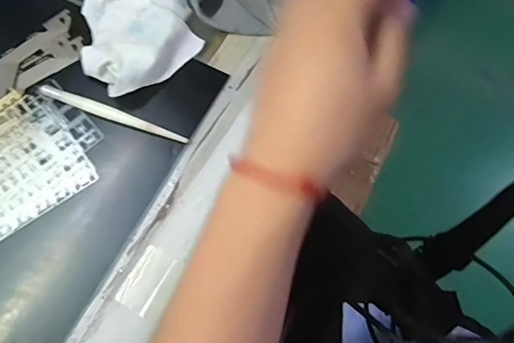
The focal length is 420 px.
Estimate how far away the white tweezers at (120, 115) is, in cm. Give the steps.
Edges: (37, 87), (187, 141)
Physical size across the line of sight: about 13.2 cm
Size in pixels = sqrt((187 - 37)^2 + (141 - 87)^2) = 159 px
Depth = focal length * physical size / size in pixels = 420 * 13.2 / 159 = 34.9 cm
